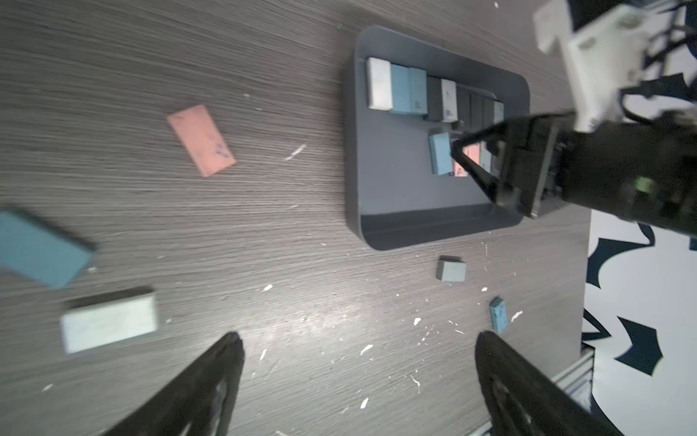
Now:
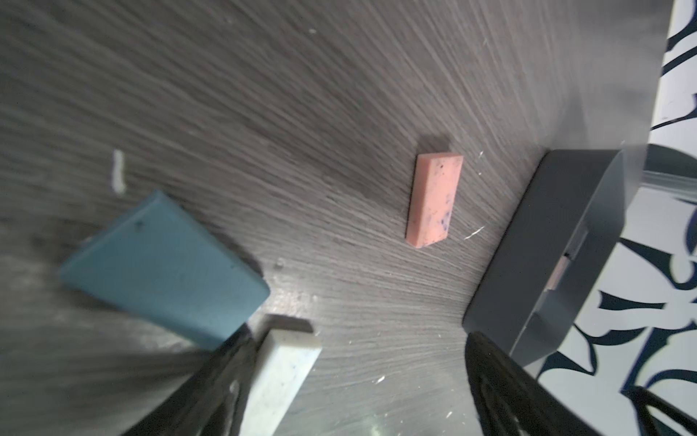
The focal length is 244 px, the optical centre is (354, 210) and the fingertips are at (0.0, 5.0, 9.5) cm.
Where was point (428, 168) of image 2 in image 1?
[171, 123]
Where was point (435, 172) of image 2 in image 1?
[178, 123]
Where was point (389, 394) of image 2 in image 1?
[290, 300]
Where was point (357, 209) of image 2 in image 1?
[139, 168]
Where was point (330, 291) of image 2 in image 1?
[154, 226]
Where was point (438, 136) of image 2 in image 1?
[182, 101]
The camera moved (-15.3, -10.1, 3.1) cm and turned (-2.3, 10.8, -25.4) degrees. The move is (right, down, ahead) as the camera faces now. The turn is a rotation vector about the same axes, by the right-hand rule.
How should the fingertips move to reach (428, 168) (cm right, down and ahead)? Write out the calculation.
In image 1: (171, 123)
Lens distortion: small
With the camera's turn undone = (171, 123) rotated by (2.3, -10.8, 25.4) degrees = (155, 1)
Parallax in x = 155 - 428 = -273 px
Pixels from centre = 155 - 354 = -199 px
Depth = (focal length · move right - pixels from centre · move ahead) / parallax = (244 · (-15.3) - (-199) · 3.1) / (-273) = (-3733.2 - (-616.9)) / (-273) = -3116.3 / (-273) = 11.4 cm
Right of the camera ≈ 3.5 cm
Down from the camera ≈ -1.8 cm
From the fingertips = (right, down, depth) - fingertips = (3.5, -1.8, 11.4) - (0.0, 5.0, 9.5) = (3.5, -6.8, 1.9) cm
Would closing now pinch that exact spot? no
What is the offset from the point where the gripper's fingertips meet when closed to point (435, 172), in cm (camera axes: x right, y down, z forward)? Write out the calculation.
In image 1: (178, 123)
Lens distortion: small
With the camera's turn undone = (178, 123) rotated by (2.3, -10.8, 25.4) degrees = (164, 6)
Parallax in x = 164 - 435 = -271 px
Pixels from centre = 164 - 354 = -190 px
Depth = (focal length · move right - pixels from centre · move ahead) / parallax = (244 · (-15.3) - (-190) · 3.1) / (-271) = (-3733.2 - (-589)) / (-271) = -3144.2 / (-271) = 11.6 cm
Right of the camera = (x - centre x) · depth / focal length = (435 - 354) · 11.6 / 244 = 3.9 cm
Down from the camera = (y - centre y) · depth / focal length = (172 - 210) · 11.6 / 244 = -1.8 cm
From the fingertips = (right, down, depth) - fingertips = (3.9, -1.8, 11.6) - (0.0, 5.0, 9.5) = (3.9, -6.8, 2.1) cm
Would closing now pinch that exact spot? no
